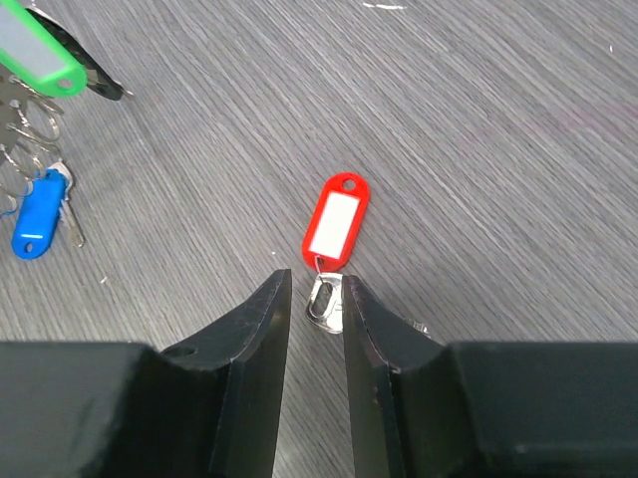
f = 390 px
- jaw tip to the red tag distance: 0.042 m
- the green key at pixel column 32, row 54 offset left or right: left 0.106 m
- the blue key at pixel column 36, row 224 left-right offset: left 0.144 m
